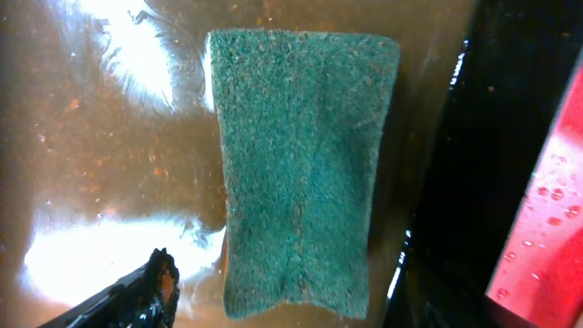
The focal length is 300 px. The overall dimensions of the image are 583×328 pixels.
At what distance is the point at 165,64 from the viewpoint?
0.105m

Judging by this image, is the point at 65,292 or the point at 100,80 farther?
the point at 65,292

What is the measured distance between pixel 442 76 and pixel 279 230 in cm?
8.4

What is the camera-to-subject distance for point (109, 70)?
10.5 cm

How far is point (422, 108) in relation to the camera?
11.5 cm

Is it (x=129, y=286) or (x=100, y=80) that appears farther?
(x=100, y=80)

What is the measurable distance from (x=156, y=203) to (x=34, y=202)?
4.7 cm

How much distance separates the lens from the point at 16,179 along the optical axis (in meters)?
0.112

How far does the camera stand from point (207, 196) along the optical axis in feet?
0.390

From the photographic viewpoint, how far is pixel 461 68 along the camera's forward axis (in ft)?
0.356

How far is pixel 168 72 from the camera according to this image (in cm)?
10.6

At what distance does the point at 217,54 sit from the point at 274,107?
0.020 metres

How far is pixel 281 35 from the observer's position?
0.077 metres

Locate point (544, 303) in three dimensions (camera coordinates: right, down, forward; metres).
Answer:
(0.123, 0.068, 0.143)

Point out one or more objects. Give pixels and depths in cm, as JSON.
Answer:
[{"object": "green sponge", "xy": [301, 173], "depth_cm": 9.1}]

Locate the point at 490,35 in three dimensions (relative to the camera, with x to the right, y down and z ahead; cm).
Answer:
(6.6, -4.3, 9.8)

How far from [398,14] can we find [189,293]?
5.56 inches

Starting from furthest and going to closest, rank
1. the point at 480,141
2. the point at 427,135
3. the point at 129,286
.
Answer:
the point at 427,135 > the point at 480,141 > the point at 129,286
